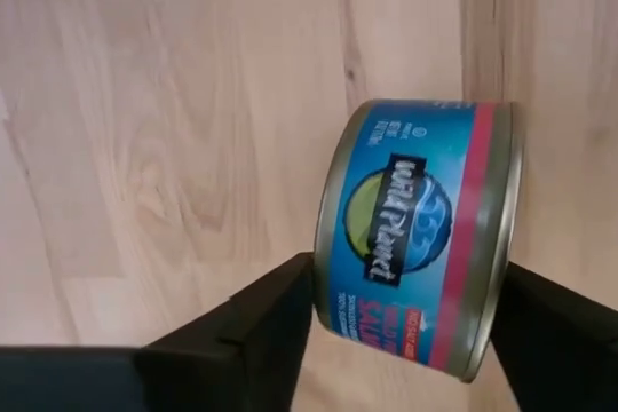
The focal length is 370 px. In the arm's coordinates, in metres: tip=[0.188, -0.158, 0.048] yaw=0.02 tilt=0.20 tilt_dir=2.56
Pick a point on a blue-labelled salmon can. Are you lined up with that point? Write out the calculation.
Blue-labelled salmon can: at (419, 199)
Going straight down, the gripper lands at: (391, 275)
Offset right in the image ≈ 0.007 m
Offset up in the image ≈ 0.027 m
Image right, in the arm's axes = (cos(yaw), sin(yaw)) = (cos(0.02), sin(0.02)) = (1.000, 0.020)
Image up, in the arm's axes = (-sin(yaw), cos(yaw)) = (-0.020, 1.000)
Move = offset right × image right + offset up × image up = 0.007 × (1.000, 0.020) + 0.027 × (-0.020, 1.000) = (0.006, 0.027) m
Target = tip + move = (0.188, -0.158) + (0.006, 0.027) = (0.194, -0.131) m
Length of the move = √(0.006² + 0.027²) = 0.028 m
Lined up (within 0.02 m)? 0.028 ≥ 0.02, so no
